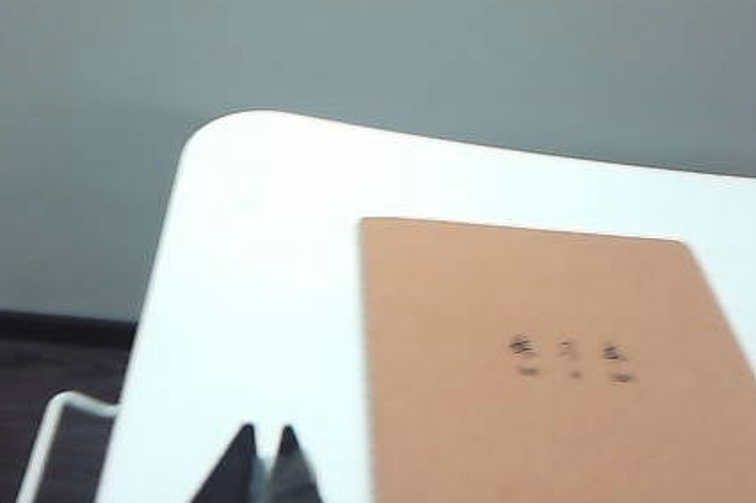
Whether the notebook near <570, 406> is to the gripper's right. Yes.
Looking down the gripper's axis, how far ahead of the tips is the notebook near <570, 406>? 0.18 meters from the fingertips.
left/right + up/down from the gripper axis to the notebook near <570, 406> The gripper should go 0.10 meters right and 0.19 meters down.
